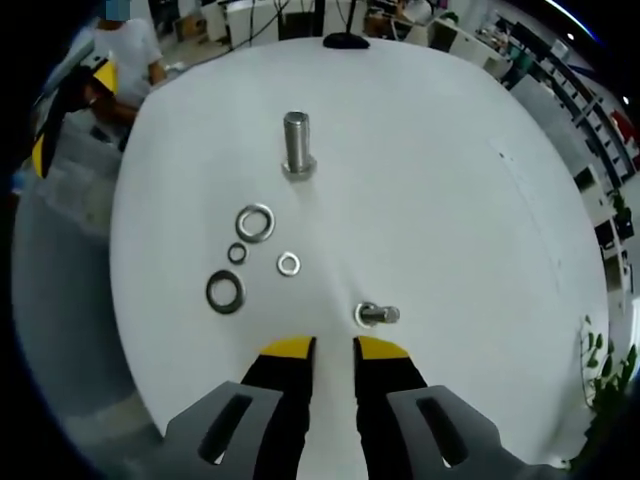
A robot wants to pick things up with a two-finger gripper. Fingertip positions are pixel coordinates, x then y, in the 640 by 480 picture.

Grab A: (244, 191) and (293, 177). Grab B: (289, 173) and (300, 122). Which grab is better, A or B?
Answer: B

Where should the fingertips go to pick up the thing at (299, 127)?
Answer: [[272, 133], [319, 164]]

